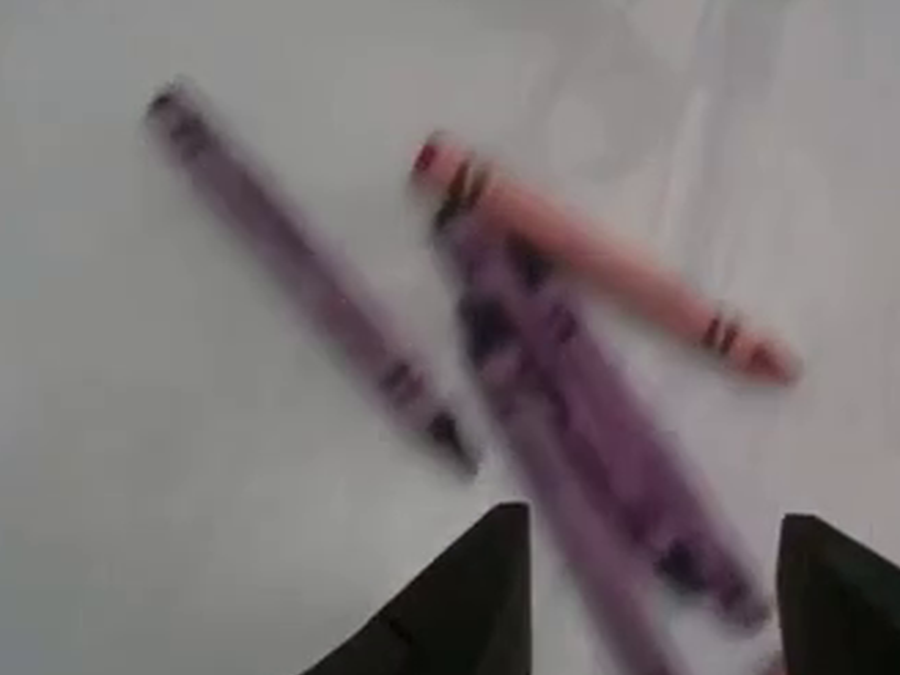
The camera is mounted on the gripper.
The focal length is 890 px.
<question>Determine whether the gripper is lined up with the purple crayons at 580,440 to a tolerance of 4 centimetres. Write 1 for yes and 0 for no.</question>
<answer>1</answer>
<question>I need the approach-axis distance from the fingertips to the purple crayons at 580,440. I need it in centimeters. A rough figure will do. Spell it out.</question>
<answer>Seven centimetres</answer>
